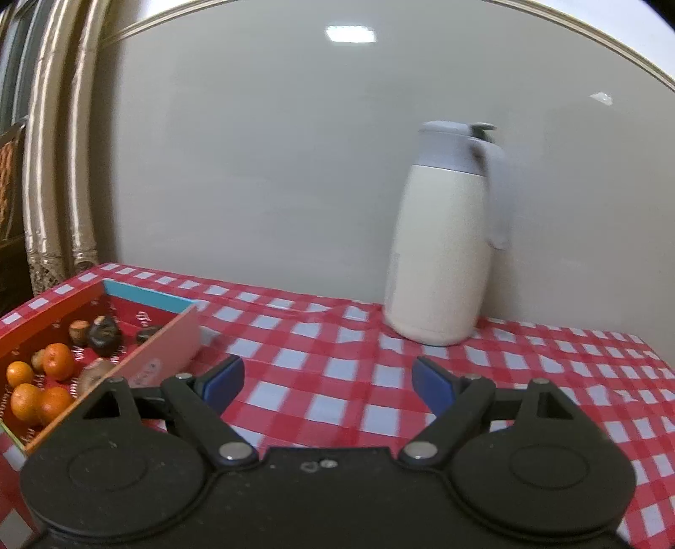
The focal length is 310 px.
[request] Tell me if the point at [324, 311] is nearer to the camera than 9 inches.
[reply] No
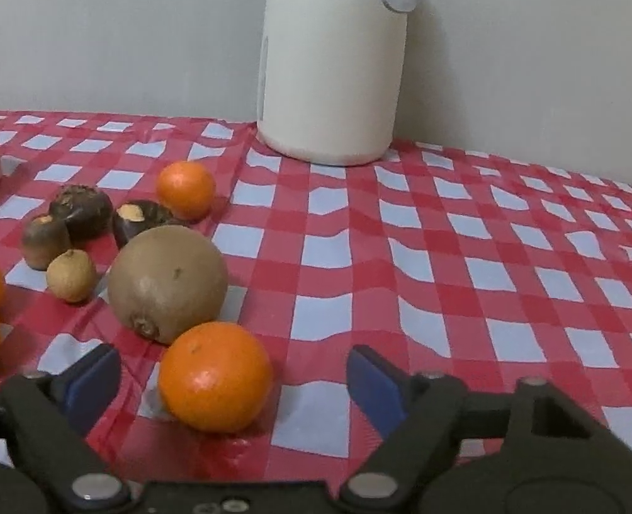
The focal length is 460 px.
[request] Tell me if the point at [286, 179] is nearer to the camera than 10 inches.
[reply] No
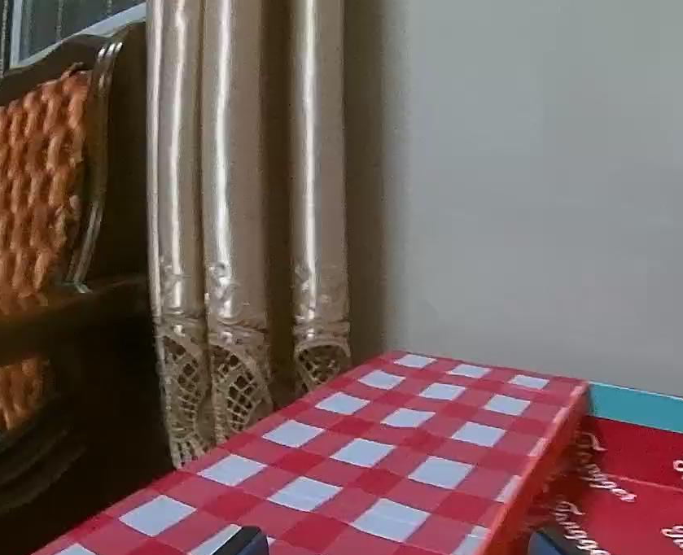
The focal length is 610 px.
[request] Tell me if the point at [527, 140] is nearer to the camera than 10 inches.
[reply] No
